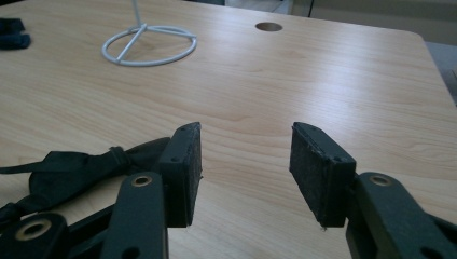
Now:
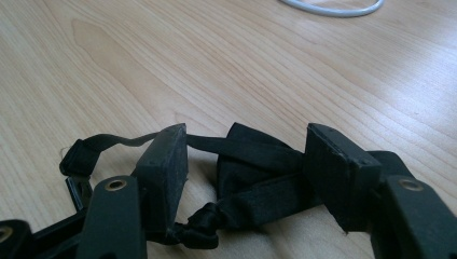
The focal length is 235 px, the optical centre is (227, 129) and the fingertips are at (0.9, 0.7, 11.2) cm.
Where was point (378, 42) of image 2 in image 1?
[186, 74]
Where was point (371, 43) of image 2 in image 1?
[180, 76]
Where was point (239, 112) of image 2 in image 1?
[72, 144]
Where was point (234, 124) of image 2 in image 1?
[50, 152]
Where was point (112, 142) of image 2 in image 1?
out of view
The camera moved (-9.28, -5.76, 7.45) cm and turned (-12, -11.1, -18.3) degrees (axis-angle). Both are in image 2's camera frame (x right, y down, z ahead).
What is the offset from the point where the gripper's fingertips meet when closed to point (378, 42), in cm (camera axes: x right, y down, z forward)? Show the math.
Same point in image 1: (186, 74)
Lens distortion: small
Corrected for the turn = (186, 74) rotated by (12, 11.1, 18.3) degrees = (259, 16)
Disparity in x = 259 - 378 = -119 px
Pixels from centre = 259 - 227 = 32 px
Depth = (focal length * move right - pixels from centre * move ahead) / disparity = (235 * (-9.28) - 32 * 7.45) / (-119) = (-2180.8 - 238.4) / (-119) = -2419.2 / (-119) = 20.3 cm
Right of the camera ≈ 13.2 cm
Down from the camera ≈ -7.6 cm
From the fingertips = (right, down, depth) - fingertips = (13.2, -7.6, 20.3) - (0.9, 0.7, 11.2) = (12.3, -8.3, 9.1) cm
Between the fingers? no
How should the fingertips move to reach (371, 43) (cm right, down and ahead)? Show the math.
Same point in image 1: (180, 76)
Lens distortion: small
Corrected for the turn = (180, 76) rotated by (12, 11.1, 18.3) degrees = (252, 17)
Disparity in x = 252 - 371 = -119 px
Pixels from centre = 252 - 227 = 25 px
Depth = (focal length * move right - pixels from centre * move ahead) / disparity = (235 * (-9.28) - 25 * 7.45) / (-119) = (-2180.8 - 186.25) / (-119) = -2367.05 / (-119) = 19.9 cm
Right of the camera = (x - centre x) * depth / focal length = (371 - 227) * 19.9 / 235 = 12.2 cm
Down from the camera = (y - centre y) * depth / focal length = (43 - 129) * 19.9 / 235 = -7.3 cm
From the fingertips = (right, down, depth) - fingertips = (12.2, -7.3, 19.9) - (0.9, 0.7, 11.2) = (11.3, -8.0, 8.7) cm
Between the fingers? no
